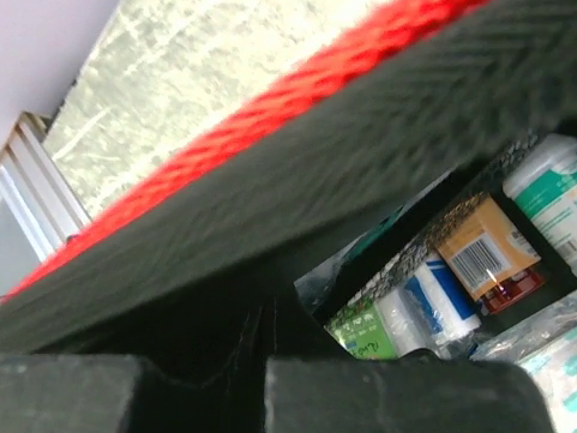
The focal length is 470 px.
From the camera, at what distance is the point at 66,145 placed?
1.732 ft

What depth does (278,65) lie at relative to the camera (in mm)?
391

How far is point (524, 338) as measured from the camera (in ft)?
0.877

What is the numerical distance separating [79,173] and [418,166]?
52.5 centimetres

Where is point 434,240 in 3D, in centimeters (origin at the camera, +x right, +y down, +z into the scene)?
(8.3, 1.4, 26.9)

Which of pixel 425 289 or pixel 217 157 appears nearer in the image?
pixel 217 157

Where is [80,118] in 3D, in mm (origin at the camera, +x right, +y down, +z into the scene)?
(-229, -109, 518)

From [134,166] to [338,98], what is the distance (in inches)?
17.56

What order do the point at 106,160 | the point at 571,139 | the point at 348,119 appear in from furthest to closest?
the point at 106,160 > the point at 571,139 > the point at 348,119

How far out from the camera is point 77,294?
63 millimetres

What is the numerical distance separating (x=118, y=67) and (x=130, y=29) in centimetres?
4.1

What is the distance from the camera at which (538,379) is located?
0.848 ft

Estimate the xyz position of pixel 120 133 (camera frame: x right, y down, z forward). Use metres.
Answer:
(-0.173, -0.085, 0.483)

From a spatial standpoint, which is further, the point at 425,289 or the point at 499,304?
the point at 425,289

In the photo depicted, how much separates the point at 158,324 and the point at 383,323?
25.4cm

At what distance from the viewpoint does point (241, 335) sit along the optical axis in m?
0.088

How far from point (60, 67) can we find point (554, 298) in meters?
0.544

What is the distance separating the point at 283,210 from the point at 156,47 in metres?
0.460

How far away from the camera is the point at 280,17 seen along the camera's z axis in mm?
393

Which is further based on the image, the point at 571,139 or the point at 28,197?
the point at 28,197

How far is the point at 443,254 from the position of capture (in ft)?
0.926

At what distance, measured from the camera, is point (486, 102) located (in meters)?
0.046

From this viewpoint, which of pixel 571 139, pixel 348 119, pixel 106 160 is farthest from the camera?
pixel 106 160
